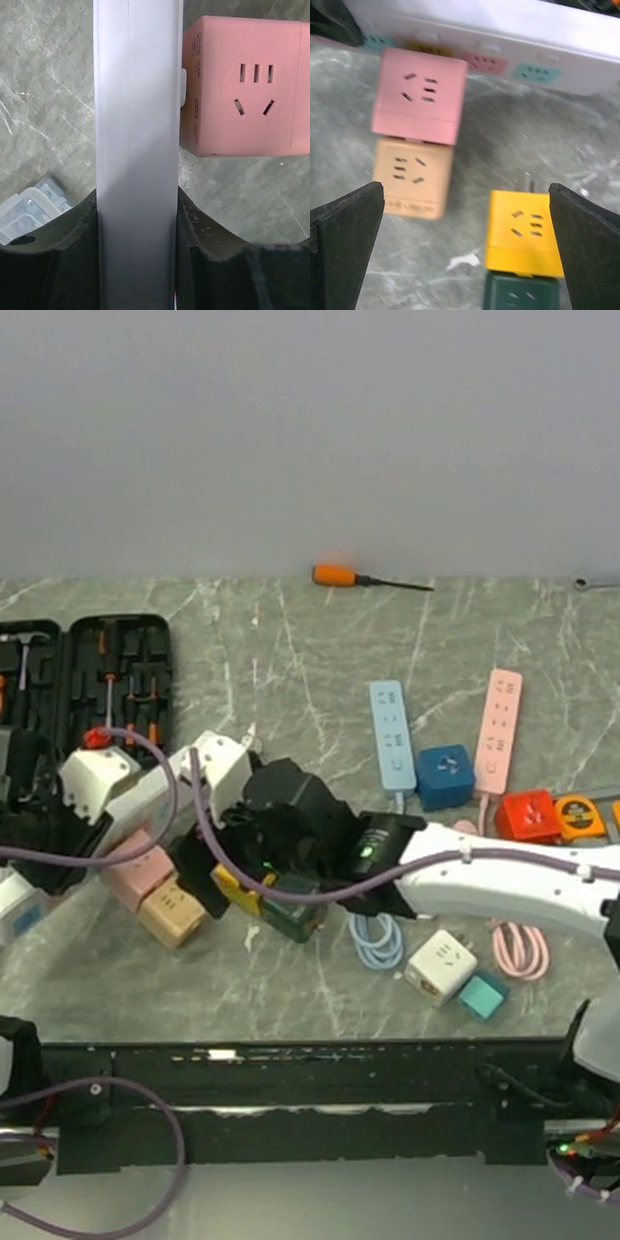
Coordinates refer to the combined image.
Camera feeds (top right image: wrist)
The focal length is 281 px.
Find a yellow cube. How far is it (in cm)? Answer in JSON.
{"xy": [519, 232], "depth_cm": 20.8}
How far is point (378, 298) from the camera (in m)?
0.269
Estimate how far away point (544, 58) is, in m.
0.196
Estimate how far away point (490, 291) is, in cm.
20.9
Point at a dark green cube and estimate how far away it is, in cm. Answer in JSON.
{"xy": [521, 293], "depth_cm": 20.6}
